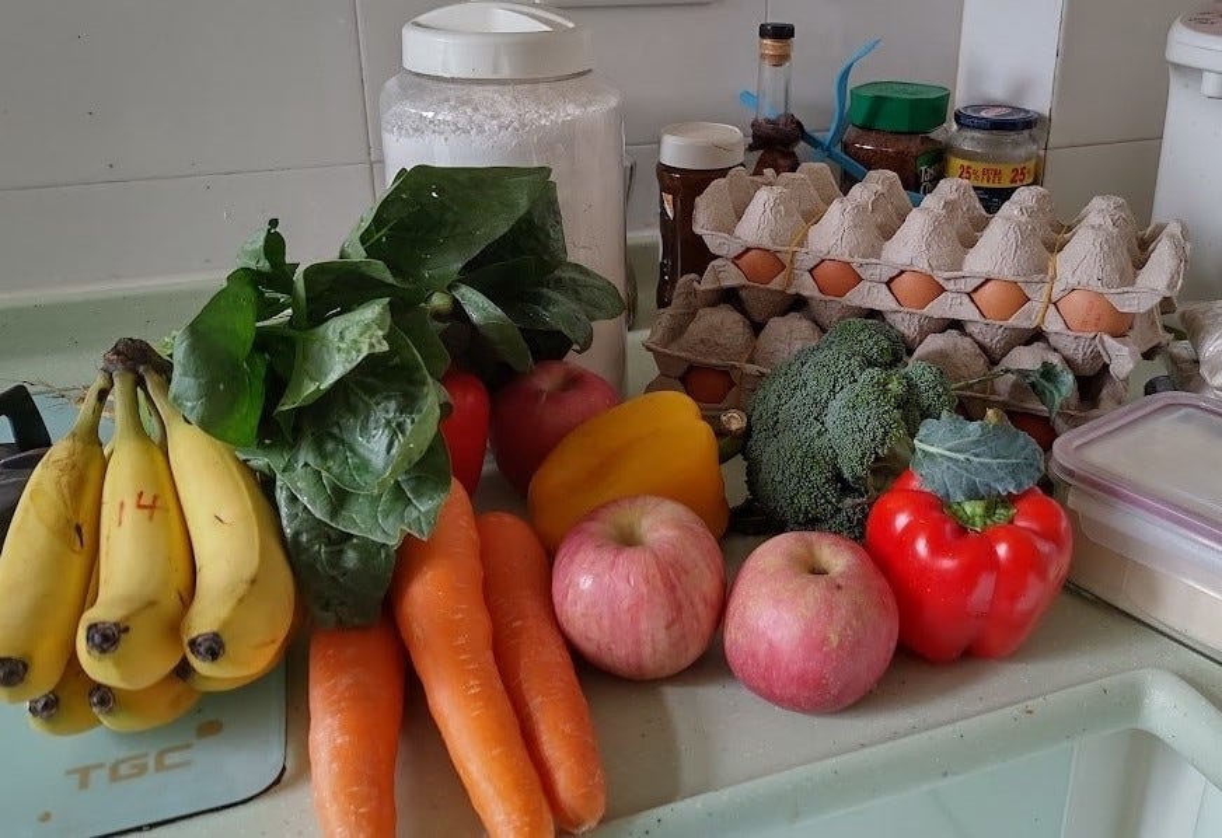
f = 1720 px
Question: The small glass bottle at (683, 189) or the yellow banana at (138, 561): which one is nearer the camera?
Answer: That's the yellow banana.

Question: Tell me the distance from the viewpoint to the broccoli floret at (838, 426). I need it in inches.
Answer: 34.2in.

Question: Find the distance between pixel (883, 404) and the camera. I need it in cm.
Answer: It's about 86.2cm away.

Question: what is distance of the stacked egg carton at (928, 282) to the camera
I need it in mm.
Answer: The depth is 944mm.

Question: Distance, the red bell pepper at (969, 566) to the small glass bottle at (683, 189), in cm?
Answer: Approximately 37.4cm.

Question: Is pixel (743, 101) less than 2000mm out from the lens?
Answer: Yes

